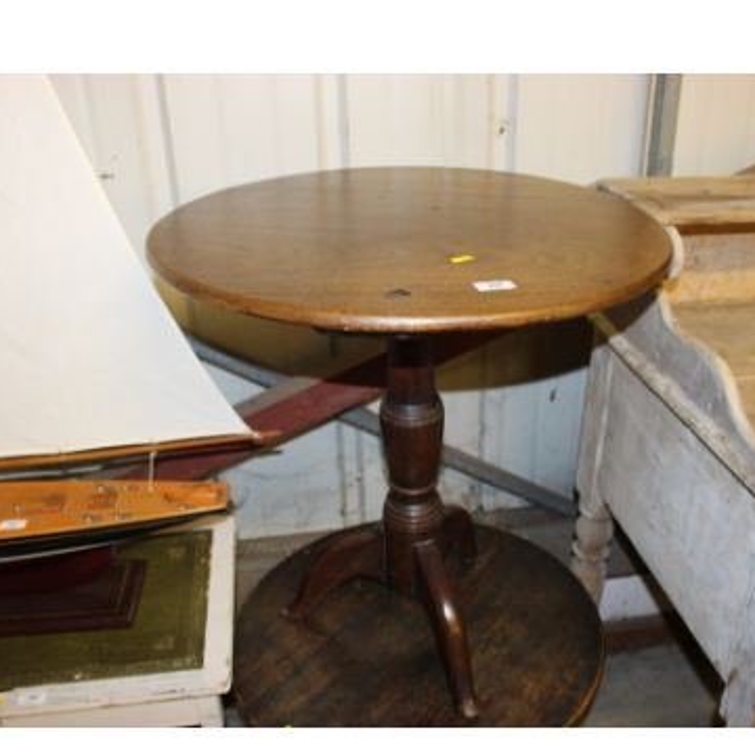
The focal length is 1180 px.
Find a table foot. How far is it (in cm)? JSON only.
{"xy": [447, 626], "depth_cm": 171.0}
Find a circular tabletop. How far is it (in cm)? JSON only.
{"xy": [412, 248], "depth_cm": 147.1}
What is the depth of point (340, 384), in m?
2.070
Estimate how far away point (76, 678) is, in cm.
161.4
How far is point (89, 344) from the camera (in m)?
1.669
